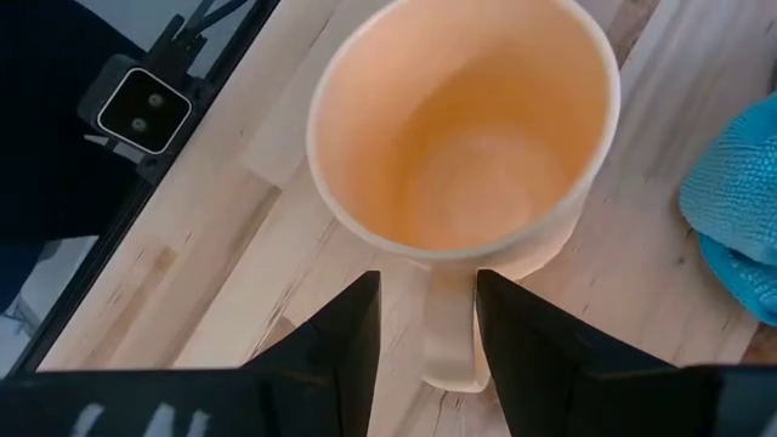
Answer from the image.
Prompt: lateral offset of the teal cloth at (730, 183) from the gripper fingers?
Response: About 104 millimetres right.

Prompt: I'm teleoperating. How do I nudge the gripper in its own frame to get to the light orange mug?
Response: Travel 17 millimetres right, 36 millimetres up and 73 millimetres forward.

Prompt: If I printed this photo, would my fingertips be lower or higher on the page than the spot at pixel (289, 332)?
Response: The fingertips are higher in the photo.

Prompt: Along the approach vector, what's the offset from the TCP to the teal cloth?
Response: That'd be 33 millimetres.

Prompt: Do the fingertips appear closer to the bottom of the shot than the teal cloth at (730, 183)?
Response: Yes.

